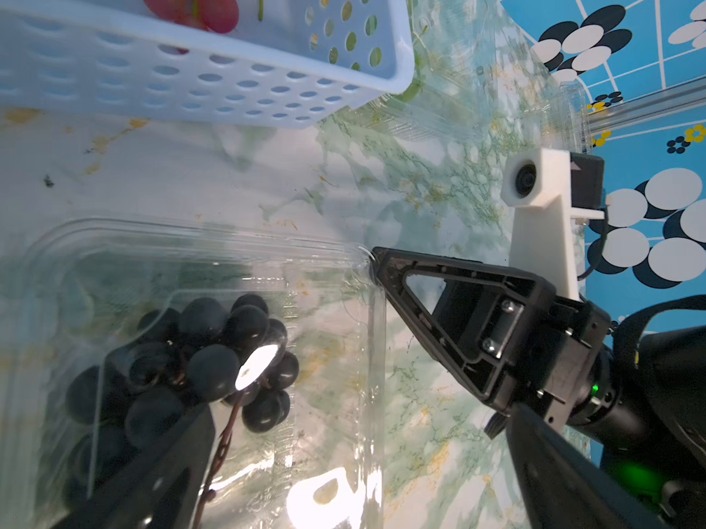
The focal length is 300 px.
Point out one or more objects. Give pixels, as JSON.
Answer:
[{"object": "clear container", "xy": [198, 233]}]

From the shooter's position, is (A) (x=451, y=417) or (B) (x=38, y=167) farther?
(A) (x=451, y=417)

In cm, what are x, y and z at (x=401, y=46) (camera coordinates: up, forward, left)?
(10.0, 14.2, -2.3)

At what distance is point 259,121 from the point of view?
0.169m

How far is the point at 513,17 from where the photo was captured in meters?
0.457

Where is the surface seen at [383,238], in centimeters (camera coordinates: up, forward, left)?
(2.1, 24.9, -2.6)

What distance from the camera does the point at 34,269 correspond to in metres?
0.122

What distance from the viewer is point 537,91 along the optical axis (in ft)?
1.618

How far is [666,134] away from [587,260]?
281 millimetres

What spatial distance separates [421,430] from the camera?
0.275 metres

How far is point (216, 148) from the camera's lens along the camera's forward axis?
166 mm

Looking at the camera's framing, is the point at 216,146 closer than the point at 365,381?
Yes

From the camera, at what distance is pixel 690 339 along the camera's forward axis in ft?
0.519

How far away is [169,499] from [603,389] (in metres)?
0.203

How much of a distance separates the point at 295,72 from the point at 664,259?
80.9 centimetres

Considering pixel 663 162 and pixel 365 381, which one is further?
pixel 663 162

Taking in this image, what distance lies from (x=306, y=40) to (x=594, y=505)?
231 mm

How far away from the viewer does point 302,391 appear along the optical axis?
19.9 cm
